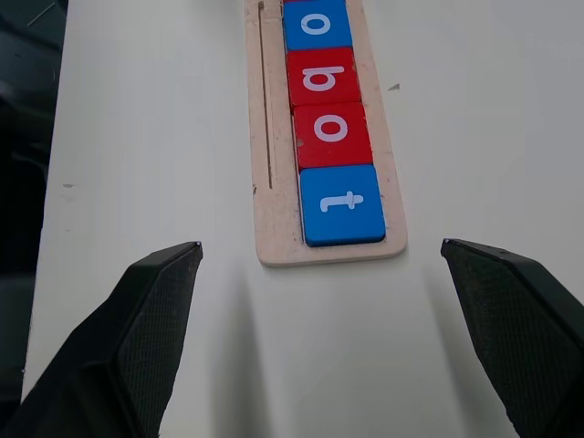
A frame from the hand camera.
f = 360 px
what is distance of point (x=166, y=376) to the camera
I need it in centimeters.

Point (x=166, y=376) sits about 7.7 centimeters away.

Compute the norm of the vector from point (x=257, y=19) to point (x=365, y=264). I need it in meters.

approx 0.134 meters

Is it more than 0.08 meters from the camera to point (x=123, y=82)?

Yes

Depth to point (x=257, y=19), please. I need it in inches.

Around 7.2 inches.

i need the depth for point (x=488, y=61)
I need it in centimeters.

It's 18.3 centimeters away.

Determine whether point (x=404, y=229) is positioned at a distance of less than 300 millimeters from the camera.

Yes

